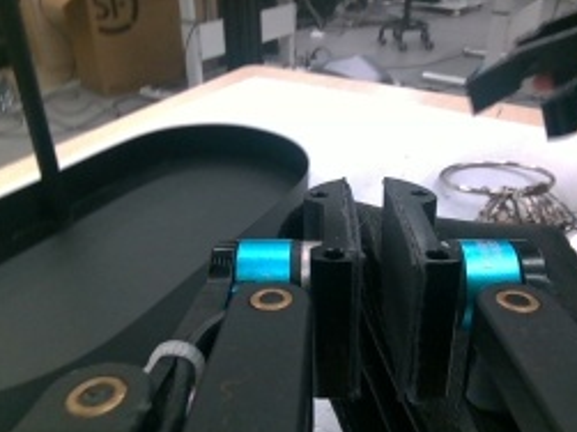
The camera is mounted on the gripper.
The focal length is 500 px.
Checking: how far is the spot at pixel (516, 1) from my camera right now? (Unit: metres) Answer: 2.525 meters
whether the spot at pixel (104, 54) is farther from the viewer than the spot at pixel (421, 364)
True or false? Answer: true
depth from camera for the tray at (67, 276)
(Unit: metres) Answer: 0.304 meters
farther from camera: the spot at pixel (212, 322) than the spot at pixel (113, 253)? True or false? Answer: false
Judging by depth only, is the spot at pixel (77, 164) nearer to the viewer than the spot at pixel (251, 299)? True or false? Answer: false
